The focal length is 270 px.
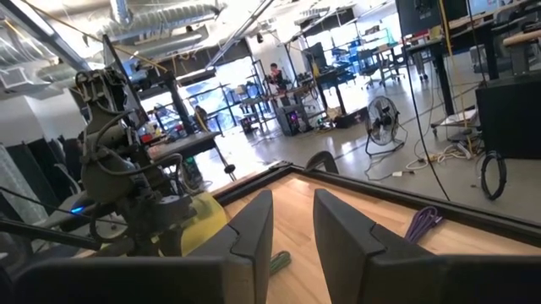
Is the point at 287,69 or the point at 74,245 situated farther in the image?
the point at 287,69

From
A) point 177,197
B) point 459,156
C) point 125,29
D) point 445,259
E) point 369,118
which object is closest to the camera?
point 445,259

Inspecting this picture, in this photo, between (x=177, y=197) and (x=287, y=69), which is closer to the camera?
(x=177, y=197)

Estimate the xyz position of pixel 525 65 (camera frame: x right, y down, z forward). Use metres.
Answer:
(1.890, -0.653, 2.001)

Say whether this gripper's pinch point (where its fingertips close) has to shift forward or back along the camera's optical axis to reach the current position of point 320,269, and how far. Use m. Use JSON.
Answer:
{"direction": "forward", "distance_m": 0.280}

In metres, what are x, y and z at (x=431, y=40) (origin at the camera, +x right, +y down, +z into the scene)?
(1.535, -1.065, 2.555)

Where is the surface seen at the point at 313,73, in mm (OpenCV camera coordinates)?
(747, -1349, 4557)

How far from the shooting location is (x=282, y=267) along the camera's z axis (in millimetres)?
422

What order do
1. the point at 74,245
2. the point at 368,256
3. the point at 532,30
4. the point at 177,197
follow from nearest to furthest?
the point at 368,256, the point at 177,197, the point at 74,245, the point at 532,30

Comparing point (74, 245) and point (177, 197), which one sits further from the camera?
point (74, 245)

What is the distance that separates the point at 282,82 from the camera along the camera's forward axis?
5161mm

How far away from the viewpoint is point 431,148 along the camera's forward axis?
2687mm

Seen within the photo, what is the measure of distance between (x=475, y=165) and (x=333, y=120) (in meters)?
2.589

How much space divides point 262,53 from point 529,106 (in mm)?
4326

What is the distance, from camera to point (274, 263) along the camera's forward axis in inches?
16.54

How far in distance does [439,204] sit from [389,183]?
206.0cm

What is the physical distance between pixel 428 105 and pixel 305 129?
6.759ft

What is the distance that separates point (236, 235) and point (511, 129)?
2525 mm

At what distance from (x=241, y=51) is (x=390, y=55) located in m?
2.727

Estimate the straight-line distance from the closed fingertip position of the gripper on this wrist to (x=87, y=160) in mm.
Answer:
358

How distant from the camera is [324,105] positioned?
478.6 centimetres

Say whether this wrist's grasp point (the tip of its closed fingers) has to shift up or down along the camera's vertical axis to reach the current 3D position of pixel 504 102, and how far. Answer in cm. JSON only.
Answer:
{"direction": "up", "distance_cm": 37.5}

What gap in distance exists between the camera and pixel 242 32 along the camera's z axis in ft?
16.692

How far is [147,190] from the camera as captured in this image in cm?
40.7

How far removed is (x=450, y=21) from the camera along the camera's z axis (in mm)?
2266

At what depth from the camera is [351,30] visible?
5.036m

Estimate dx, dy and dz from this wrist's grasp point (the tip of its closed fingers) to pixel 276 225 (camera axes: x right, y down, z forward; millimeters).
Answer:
(7, 126, 443)
